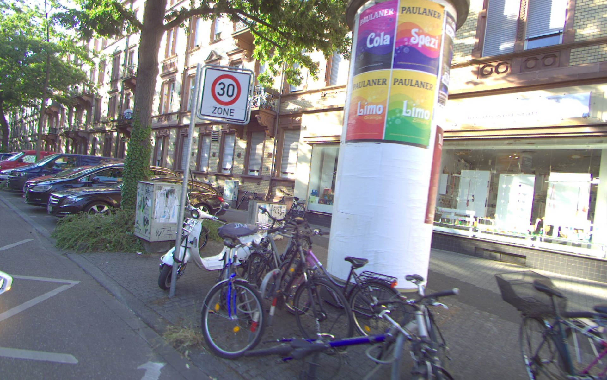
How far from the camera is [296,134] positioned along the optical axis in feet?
45.8

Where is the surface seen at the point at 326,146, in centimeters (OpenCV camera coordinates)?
(88, -201, 1257)

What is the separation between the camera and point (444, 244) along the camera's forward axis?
30.0ft

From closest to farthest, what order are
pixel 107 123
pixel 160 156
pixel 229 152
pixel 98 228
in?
pixel 98 228
pixel 229 152
pixel 160 156
pixel 107 123

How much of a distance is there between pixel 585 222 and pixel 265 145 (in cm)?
1177

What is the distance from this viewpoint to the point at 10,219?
8.11 meters

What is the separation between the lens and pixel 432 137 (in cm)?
388

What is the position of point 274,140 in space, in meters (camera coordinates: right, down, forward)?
(-1.42, -2.59, 14.43)

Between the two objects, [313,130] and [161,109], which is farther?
[161,109]

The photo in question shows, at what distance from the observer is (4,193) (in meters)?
13.7

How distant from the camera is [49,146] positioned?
4596 centimetres

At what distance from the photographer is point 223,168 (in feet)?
56.9

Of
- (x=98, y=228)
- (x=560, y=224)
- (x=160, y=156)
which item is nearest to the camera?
(x=98, y=228)

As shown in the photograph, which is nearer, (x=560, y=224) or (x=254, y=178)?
(x=560, y=224)

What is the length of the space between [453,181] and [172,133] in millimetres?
17537

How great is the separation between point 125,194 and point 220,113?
14.2 feet

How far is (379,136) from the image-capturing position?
387 centimetres

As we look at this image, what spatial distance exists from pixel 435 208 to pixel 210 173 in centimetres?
1553

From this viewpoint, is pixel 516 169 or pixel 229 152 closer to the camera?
pixel 516 169

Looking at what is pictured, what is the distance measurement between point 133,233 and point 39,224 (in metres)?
3.76

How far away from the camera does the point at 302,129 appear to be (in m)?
13.1

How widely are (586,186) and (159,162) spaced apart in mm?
22180

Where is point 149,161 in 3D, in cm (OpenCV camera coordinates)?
(-360, -82, 721)
